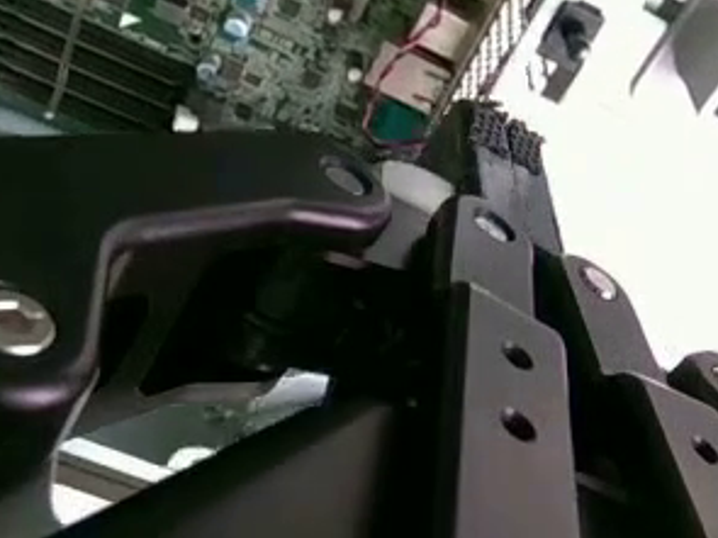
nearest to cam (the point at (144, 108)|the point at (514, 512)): the point at (514, 512)
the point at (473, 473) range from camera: 8.0 cm
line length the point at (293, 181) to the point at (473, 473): 4.7 cm
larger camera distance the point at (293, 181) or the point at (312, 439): the point at (293, 181)
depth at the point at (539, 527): 7.8 cm
